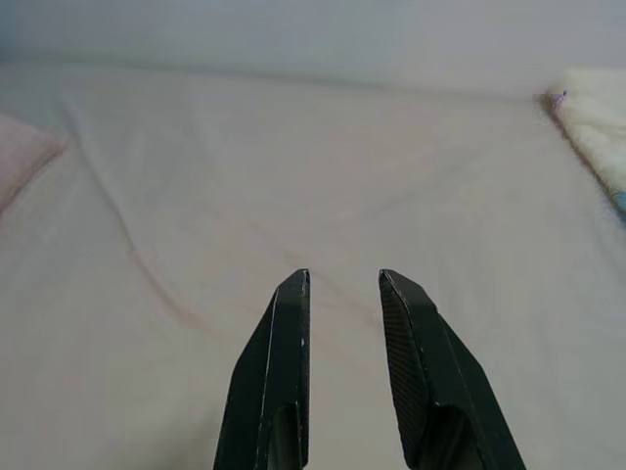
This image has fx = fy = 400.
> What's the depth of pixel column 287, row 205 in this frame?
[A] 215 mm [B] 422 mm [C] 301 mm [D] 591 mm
[D]
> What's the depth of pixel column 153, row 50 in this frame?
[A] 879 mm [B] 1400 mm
[A]
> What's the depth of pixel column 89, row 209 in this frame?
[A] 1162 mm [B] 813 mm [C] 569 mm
[C]
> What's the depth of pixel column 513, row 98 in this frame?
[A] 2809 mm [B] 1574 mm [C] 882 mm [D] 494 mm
[C]
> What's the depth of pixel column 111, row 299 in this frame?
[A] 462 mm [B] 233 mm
[A]
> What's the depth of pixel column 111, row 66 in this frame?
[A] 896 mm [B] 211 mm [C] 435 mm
[A]
